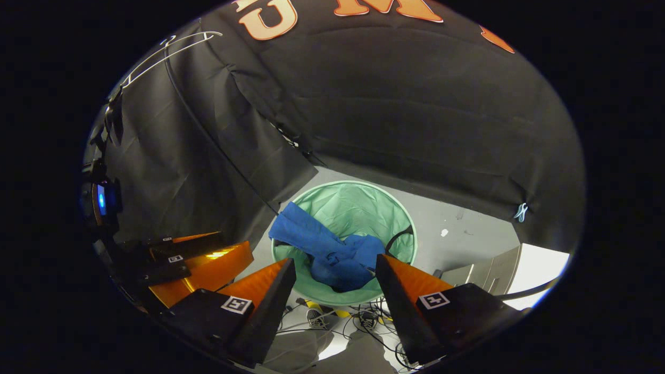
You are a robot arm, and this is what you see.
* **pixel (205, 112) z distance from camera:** 60.0 cm.
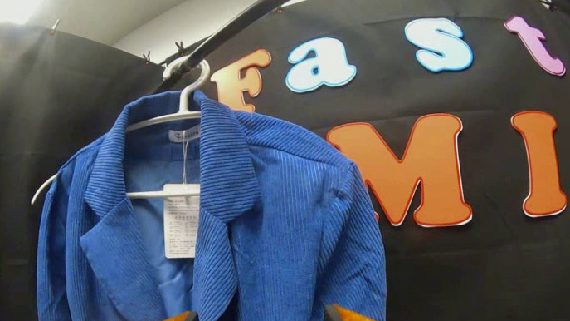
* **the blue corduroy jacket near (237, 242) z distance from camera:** 22.9 cm.
